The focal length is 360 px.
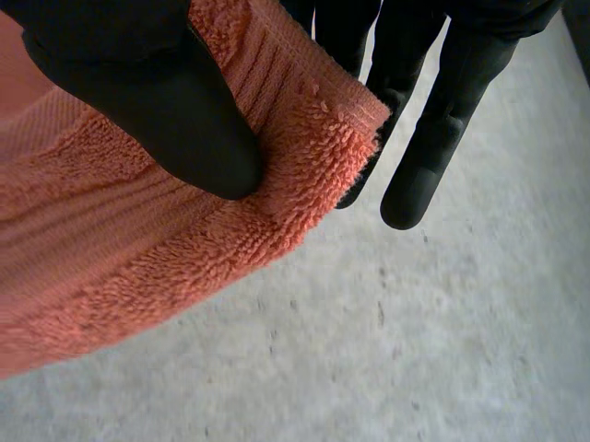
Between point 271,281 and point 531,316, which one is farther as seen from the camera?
point 531,316

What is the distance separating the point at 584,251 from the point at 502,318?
323mm

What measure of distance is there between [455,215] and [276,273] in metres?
0.398

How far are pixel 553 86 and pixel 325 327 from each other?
851 millimetres

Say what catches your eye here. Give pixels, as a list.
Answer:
- orange towel [139, 250]

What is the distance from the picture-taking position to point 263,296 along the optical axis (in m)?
0.575

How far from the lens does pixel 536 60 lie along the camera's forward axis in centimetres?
90.1

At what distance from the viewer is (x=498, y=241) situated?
0.771 metres

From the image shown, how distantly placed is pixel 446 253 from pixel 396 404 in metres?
0.295

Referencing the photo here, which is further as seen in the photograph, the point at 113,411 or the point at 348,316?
the point at 348,316

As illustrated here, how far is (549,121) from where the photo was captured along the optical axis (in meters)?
0.883

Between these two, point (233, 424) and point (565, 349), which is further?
point (565, 349)

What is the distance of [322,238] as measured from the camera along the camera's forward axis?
2.074 ft

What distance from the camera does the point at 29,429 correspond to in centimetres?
43.5

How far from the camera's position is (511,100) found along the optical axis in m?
0.847

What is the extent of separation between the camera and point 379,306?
64.4 centimetres

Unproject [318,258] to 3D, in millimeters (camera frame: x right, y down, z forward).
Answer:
(45, 69, 623)

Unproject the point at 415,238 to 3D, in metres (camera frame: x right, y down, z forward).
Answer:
(0.236, 0.040, 0.694)
